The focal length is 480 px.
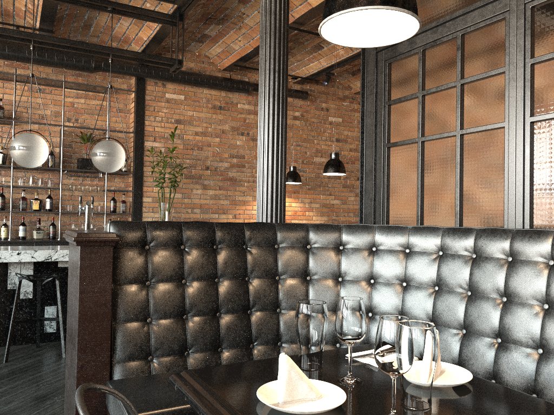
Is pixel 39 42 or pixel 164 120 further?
pixel 164 120

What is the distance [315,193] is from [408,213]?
4945 mm

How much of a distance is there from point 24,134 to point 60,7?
5.51 feet

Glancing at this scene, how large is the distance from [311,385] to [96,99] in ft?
21.4

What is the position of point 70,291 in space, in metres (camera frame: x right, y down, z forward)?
(-1.02, 0.41, 2.36)

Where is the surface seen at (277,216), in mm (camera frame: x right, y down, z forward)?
(2, 63, 3198)

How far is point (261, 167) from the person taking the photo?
321cm

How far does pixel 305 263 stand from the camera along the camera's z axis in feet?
8.68

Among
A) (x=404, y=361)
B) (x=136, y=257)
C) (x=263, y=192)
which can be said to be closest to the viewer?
(x=404, y=361)

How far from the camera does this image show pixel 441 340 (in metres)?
2.24

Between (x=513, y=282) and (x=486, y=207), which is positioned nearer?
(x=513, y=282)

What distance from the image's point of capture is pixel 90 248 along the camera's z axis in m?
2.10

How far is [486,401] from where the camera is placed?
1.27 meters

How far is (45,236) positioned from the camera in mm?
6507

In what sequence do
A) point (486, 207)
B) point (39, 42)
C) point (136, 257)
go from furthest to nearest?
point (39, 42) → point (486, 207) → point (136, 257)

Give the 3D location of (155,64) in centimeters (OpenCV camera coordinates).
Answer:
(-135, -159, 533)

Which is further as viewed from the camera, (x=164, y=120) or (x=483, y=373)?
(x=164, y=120)

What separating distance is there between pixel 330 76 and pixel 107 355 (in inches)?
233

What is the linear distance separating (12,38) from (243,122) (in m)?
3.52

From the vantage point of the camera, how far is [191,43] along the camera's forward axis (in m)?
6.80

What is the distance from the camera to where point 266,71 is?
10.5 ft

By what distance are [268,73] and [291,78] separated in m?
4.38

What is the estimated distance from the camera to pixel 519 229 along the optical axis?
6.75 ft
